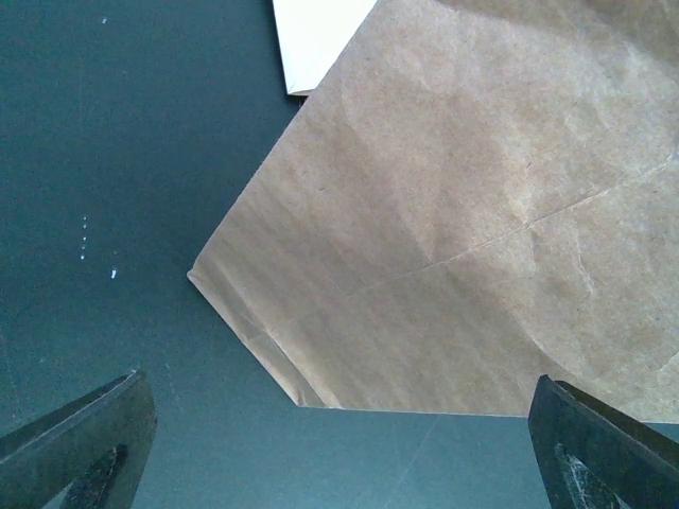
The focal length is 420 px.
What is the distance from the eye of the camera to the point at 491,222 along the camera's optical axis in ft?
0.330

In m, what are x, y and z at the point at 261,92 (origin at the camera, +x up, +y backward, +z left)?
(0.145, -0.364, 0.069)

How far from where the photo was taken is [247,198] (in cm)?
17.2

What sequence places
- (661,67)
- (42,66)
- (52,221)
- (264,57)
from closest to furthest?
(661,67), (52,221), (42,66), (264,57)

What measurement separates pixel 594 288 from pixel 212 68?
1.144 feet

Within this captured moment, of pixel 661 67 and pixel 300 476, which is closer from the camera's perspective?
pixel 661 67

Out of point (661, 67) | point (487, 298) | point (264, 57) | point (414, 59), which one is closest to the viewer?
point (661, 67)

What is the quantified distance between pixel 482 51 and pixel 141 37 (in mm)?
339

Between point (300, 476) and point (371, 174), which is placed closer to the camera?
point (371, 174)

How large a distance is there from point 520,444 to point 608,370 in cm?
30.9

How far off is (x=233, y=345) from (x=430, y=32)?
24.3 centimetres

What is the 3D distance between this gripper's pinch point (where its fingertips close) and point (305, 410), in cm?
20.9

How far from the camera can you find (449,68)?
0.283 feet

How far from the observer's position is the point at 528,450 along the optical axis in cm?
36.5

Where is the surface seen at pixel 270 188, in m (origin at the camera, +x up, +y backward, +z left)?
(0.026, -0.156, 0.026)

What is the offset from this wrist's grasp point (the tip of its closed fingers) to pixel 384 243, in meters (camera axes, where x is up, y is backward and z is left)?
(0.038, -0.037, -0.013)

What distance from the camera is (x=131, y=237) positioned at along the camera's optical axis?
27.6 cm

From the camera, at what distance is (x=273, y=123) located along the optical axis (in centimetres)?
35.9

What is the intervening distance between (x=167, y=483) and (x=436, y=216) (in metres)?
0.230

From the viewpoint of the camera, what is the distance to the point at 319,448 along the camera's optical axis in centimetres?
28.6

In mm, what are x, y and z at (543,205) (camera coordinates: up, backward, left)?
(11, -90, -44)

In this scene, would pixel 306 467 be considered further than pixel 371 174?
Yes

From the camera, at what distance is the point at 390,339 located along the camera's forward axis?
0.164 metres

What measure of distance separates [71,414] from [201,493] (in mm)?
211

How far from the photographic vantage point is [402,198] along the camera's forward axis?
4.55 inches

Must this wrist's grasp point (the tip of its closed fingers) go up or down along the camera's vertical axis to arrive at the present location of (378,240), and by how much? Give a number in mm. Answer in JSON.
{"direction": "up", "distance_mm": 39}

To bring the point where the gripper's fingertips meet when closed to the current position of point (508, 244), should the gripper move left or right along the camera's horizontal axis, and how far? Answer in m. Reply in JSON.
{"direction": "right", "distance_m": 0.040}
